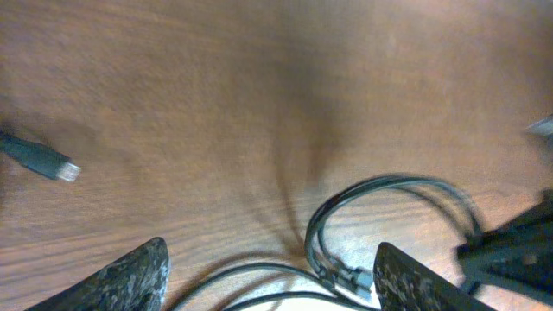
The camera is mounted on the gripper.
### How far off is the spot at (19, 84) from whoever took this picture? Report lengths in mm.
About 172 millimeters

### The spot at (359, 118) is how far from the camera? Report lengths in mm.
About 315 millimeters

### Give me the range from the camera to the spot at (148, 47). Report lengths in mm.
About 210 millimeters

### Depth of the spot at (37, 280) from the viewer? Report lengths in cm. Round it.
About 17 centimeters

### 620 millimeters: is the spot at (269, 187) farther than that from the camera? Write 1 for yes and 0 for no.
0

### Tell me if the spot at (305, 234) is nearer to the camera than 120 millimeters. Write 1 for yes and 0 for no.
0

